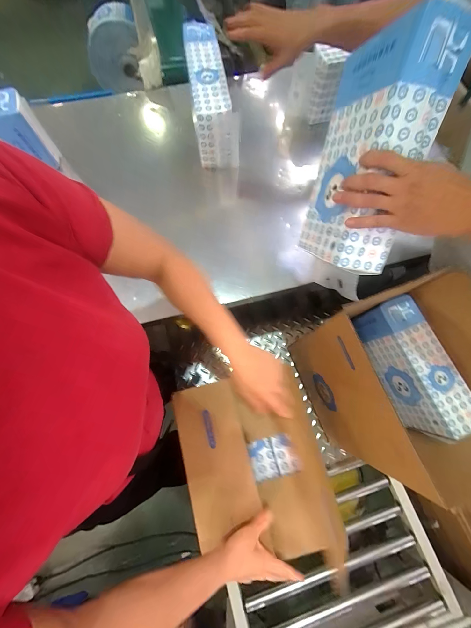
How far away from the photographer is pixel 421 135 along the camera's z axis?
0.339m

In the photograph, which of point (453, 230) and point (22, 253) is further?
point (453, 230)

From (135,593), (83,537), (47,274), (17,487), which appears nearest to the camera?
(17,487)

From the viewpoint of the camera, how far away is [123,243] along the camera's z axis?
32.5 cm

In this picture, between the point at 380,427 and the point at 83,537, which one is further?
the point at 83,537

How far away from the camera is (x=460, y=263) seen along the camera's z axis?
48.8cm

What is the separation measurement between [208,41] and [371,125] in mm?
586

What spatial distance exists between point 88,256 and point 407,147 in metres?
0.440

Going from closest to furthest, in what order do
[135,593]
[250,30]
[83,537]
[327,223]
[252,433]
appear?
[135,593], [327,223], [252,433], [250,30], [83,537]

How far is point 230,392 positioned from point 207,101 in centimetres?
67.9

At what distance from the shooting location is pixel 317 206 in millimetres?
483

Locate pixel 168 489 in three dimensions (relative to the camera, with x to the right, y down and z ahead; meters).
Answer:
(-0.367, 0.956, 1.339)

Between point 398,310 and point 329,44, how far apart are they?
667 millimetres

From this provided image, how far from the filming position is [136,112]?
816 mm

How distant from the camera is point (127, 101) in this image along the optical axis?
31.90 inches

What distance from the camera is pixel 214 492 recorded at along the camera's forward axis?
45.6cm

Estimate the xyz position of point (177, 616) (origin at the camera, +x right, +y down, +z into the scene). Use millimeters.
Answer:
(-72, 380, 310)

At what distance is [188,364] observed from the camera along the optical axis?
34.45 inches

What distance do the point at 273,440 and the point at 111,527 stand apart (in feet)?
4.088

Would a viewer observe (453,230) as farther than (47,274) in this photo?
Yes

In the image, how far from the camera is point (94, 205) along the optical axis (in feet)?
0.917

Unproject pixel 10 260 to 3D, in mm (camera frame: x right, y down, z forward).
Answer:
(-177, -42, 194)

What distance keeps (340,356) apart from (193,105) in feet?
2.240
